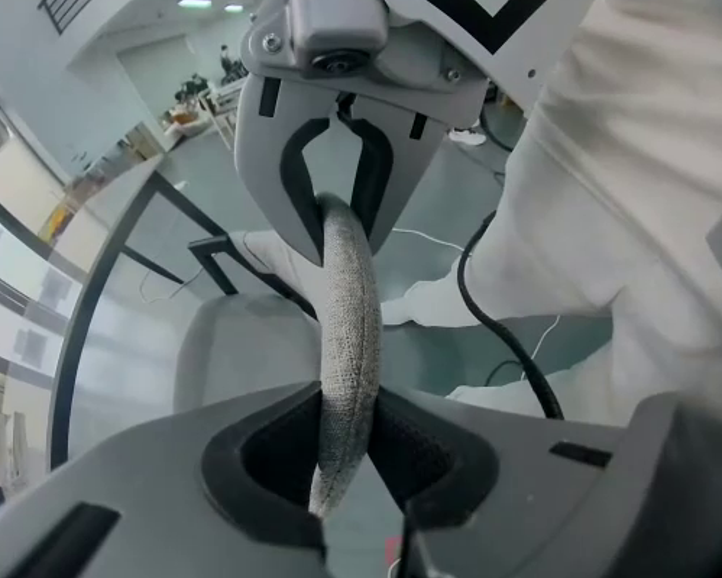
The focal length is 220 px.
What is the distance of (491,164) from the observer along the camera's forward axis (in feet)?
4.200

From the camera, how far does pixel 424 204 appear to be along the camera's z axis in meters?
1.156

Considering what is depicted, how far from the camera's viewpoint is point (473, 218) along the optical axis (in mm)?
1083

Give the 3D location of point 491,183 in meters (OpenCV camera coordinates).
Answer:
(0.833, -0.651, 1.192)

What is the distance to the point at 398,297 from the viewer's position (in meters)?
0.930

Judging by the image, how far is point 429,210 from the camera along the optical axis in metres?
1.132

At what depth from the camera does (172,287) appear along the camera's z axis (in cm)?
115.3

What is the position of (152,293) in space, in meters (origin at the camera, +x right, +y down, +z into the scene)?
(-1.456, 0.054, 1.156)

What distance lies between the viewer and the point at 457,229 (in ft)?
3.474

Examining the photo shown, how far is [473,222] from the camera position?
3.510 feet

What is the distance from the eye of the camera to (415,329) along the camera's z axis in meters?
0.871

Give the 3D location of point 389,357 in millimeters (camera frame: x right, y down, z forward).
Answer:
(114, 265, 834)
